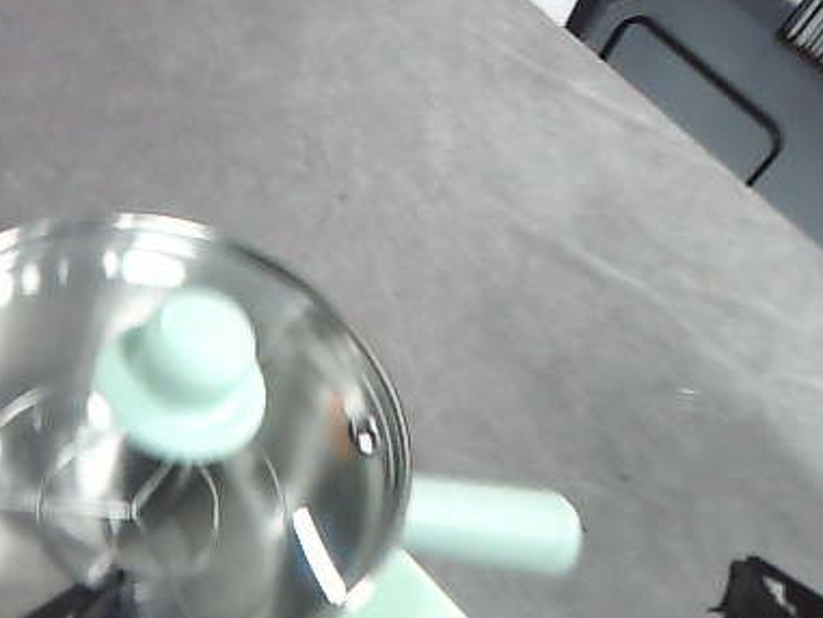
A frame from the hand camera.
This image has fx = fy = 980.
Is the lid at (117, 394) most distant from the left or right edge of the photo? right
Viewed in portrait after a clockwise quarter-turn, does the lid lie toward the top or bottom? top
